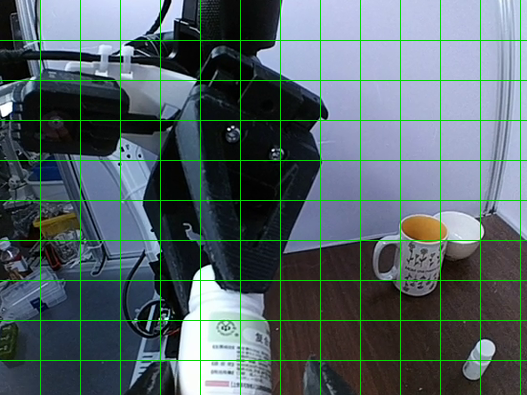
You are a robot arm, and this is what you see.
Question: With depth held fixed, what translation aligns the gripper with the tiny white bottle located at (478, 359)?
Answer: It needs 12.6 inches to the right and 8.9 inches down.

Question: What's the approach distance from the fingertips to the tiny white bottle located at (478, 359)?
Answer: Roughly 5.5 inches.

